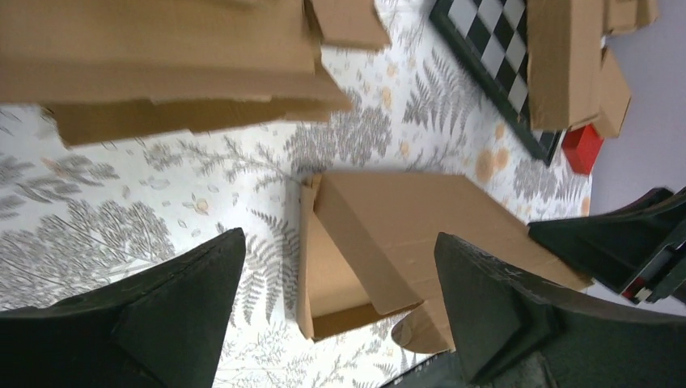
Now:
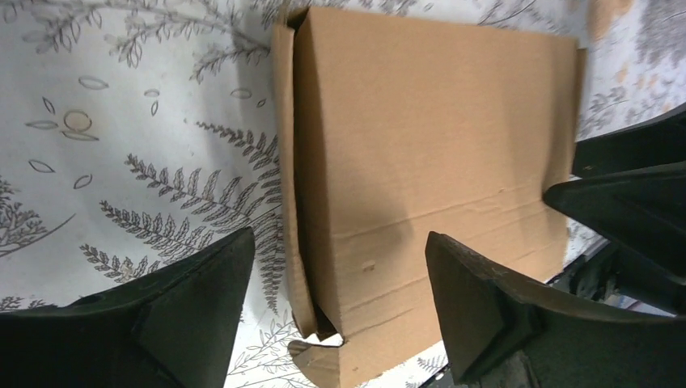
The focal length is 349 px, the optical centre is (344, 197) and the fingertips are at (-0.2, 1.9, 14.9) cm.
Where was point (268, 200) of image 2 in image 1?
[277, 255]
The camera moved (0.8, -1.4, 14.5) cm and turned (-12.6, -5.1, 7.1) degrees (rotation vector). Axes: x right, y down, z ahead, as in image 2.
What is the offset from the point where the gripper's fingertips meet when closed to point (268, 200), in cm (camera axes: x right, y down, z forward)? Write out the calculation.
Same point in image 1: (277, 255)
Lens distortion: small
Corrected for the turn = (277, 255) rotated by (12.6, 5.1, -7.1) degrees = (312, 183)
Shift in x = 312 − 268 = 44 px
Pixels from centre = 312 − 344 = -32 px
Depth = (focal length × move right − pixels from centre × move ahead) / shift = (349 × 0.8 − (-32) × 14.5) / 44 = (279.2 − (-464)) / 44 = 743.2 / 44 = 16.9 cm
Right of the camera = (x − centre x) × depth / focal length = (268 − 344) × 16.9 / 349 = -3.7 cm
Down from the camera = (y − centre y) × depth / focal length = (200 − 197) × 16.9 / 349 = 0.1 cm
From the fingertips = (right, down, depth) − fingertips = (-3.7, 0.1, 16.9) − (-0.2, 1.9, 14.9) = (-3.5, -1.8, 2.0) cm
Would closing now pinch that exact spot? no
